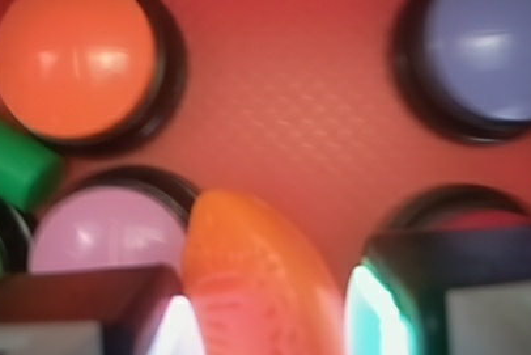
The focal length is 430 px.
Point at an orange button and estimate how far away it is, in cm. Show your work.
Position in the image: (76, 56)
Opposite edges: (4, 103), (143, 10)
Apparent span = √((143 − 4)² + (103 − 10)²) = 167 px
Physical span ≈ 6.9 cm
Depth = focal length × physical span ÷ apparent span = 430 × 6.9 ÷ 167 = 17.8 cm
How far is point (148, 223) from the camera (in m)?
0.171
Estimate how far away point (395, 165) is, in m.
0.205
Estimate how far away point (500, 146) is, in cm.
20.5
